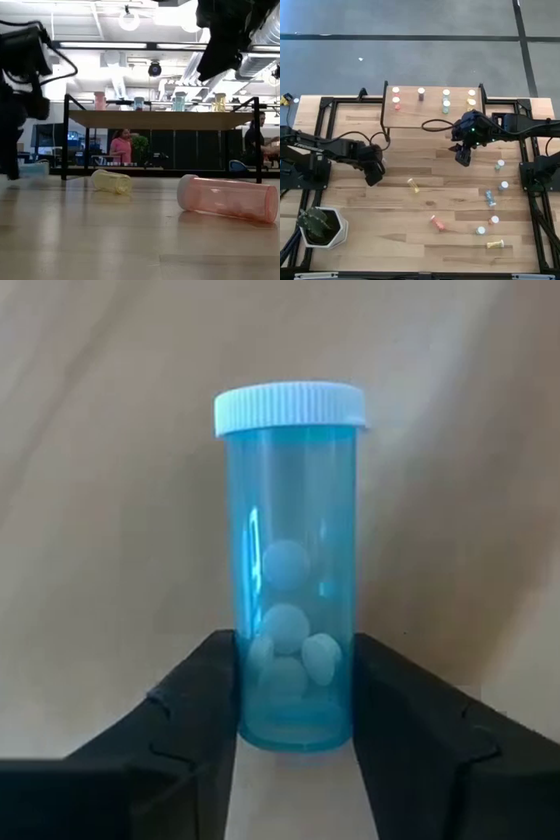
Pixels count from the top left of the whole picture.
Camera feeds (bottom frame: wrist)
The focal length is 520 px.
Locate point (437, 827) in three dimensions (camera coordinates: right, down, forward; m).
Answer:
(0.020, 0.034, 0.066)

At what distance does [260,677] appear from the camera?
0.09 metres

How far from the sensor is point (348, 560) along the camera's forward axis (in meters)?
0.10

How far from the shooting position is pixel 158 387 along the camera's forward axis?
0.11 metres

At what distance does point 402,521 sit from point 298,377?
39mm

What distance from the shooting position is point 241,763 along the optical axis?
0.382ft

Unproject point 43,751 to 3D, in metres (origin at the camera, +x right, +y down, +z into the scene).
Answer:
(-0.053, 0.043, 0.113)

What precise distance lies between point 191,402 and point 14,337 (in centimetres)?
4.0

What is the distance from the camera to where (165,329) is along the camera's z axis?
4.40 inches

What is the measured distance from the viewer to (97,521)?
0.367 feet

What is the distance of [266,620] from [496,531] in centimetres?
6.0

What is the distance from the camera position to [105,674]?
11.3cm

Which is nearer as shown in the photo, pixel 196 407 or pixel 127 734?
pixel 127 734

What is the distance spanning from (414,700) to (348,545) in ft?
0.10

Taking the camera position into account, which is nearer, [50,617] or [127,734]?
[127,734]

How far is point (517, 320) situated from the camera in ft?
0.39

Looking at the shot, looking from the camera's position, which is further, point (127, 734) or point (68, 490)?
point (68, 490)
